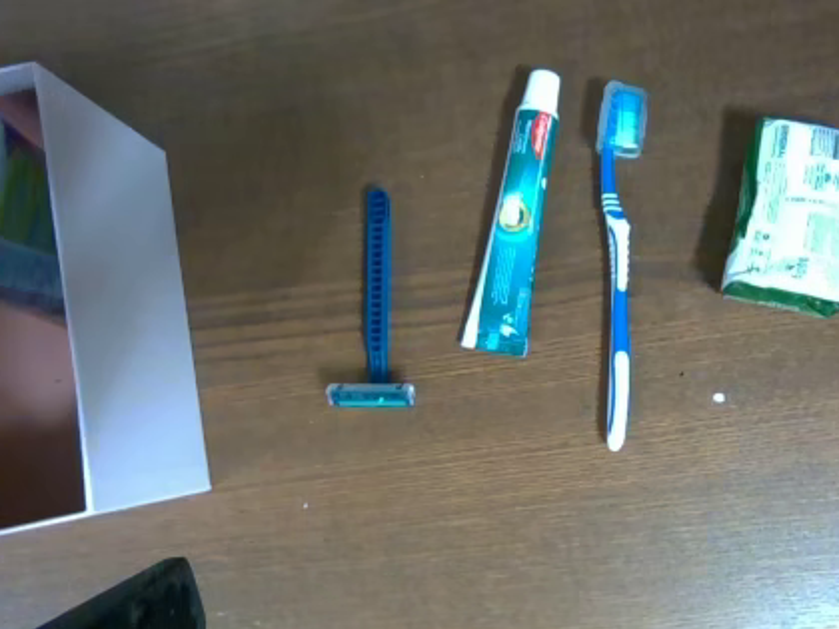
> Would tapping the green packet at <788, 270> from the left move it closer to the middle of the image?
no
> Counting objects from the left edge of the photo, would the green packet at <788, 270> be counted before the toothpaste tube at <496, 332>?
no
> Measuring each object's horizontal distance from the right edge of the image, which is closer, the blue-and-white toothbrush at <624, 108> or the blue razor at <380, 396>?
the blue-and-white toothbrush
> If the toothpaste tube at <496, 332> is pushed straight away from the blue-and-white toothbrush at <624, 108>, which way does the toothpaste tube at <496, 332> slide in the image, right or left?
left
